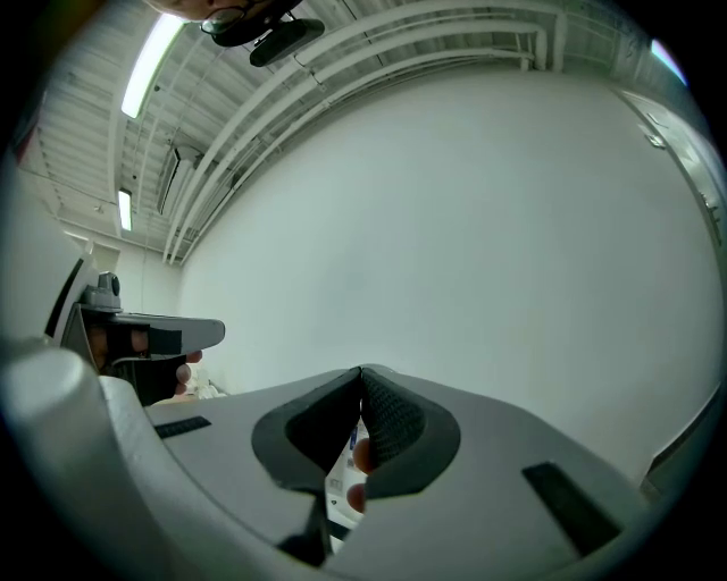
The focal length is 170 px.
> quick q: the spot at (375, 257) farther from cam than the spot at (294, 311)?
Nope.
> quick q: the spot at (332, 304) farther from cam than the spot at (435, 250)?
Yep.
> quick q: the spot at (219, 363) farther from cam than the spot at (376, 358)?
Yep.
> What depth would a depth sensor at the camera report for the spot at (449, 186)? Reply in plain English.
49.7cm or so.
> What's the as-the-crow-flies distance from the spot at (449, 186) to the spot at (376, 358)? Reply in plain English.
Looks like 61.3cm.
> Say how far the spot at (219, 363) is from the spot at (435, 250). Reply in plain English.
They're about 163.3cm apart.
